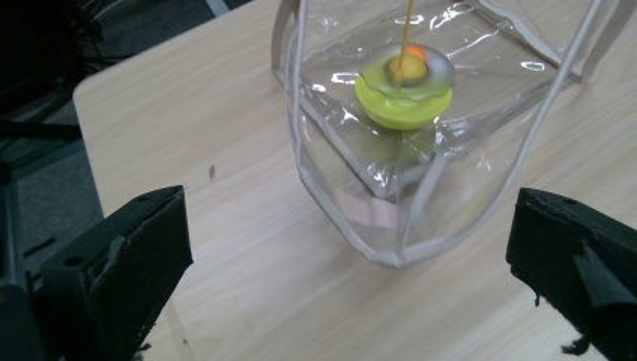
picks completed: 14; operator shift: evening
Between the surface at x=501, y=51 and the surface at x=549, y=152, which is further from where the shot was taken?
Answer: The surface at x=501, y=51
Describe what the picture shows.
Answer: A clear plastic bag with pale edging sits on a light wooden table with a yellow-green round object at it, between two dark gripper jaws.
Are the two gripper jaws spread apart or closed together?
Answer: Spread apart
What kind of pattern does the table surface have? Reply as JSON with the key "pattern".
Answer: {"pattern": "wood grain"}
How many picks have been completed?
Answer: 14 picks
